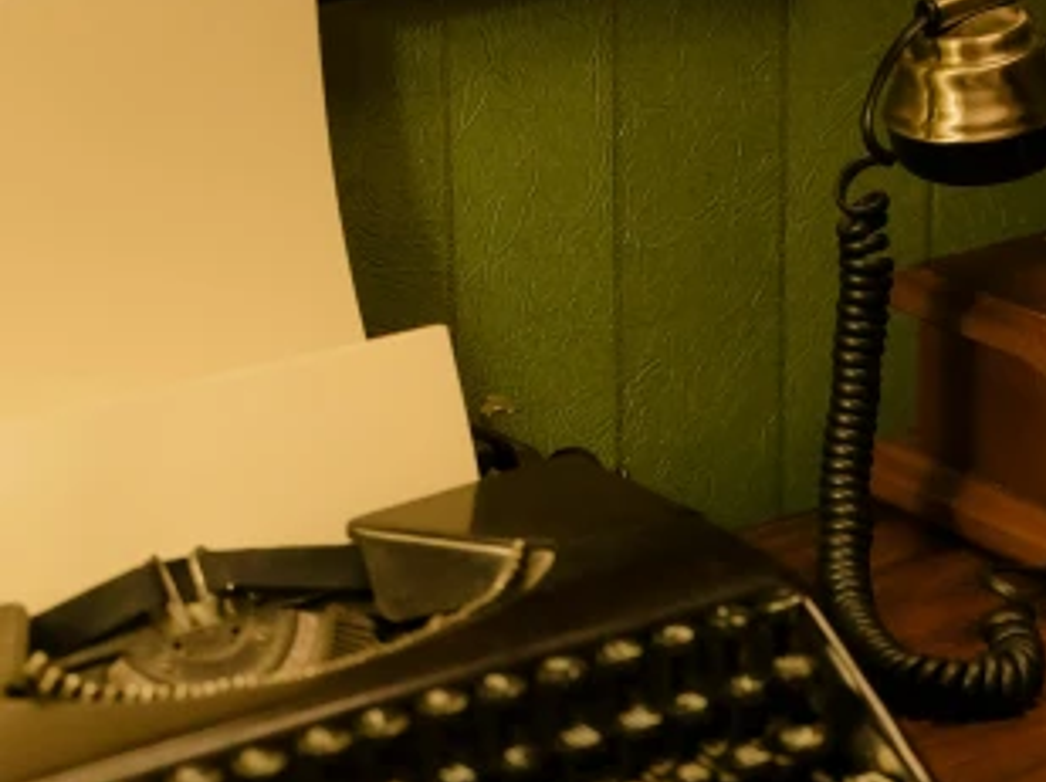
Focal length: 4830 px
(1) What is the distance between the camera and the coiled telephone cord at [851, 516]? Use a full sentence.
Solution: The estimated depth of the coiled telephone cord at [851, 516] from the camera is 164.4 cm.
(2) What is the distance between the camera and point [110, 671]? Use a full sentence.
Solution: The estimated depth of point [110, 671] from the camera is 143.0 cm.
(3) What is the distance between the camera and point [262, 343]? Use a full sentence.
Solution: The estimated depth of point [262, 343] from the camera is 154.4 cm.
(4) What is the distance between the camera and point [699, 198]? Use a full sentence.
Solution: The estimated depth of point [699, 198] from the camera is 173.8 cm.
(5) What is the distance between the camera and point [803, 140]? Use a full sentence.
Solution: The estimated depth of point [803, 140] from the camera is 176.3 cm.
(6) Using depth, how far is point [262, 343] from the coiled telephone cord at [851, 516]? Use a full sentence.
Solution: The distance of point [262, 343] from the coiled telephone cord at [851, 516] is about 21.7 cm.
